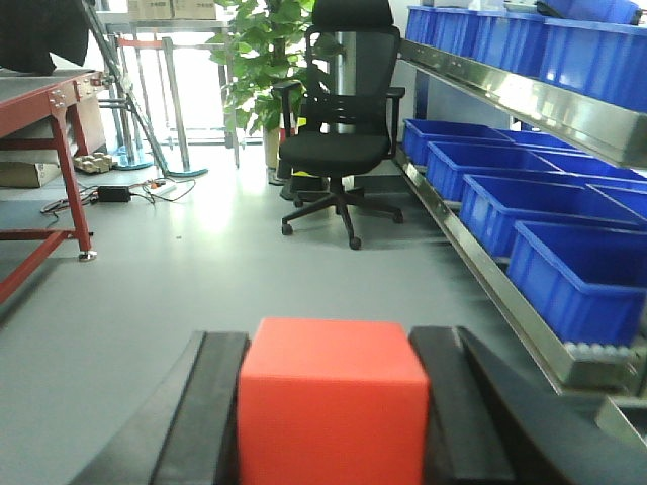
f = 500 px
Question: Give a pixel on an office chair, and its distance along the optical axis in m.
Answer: (339,152), 2.26 m

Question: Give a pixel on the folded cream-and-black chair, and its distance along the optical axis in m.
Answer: I don't see a folded cream-and-black chair.

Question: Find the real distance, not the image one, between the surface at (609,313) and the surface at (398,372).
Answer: roughly 1.22 m

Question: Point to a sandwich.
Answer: There isn't a sandwich in this view.

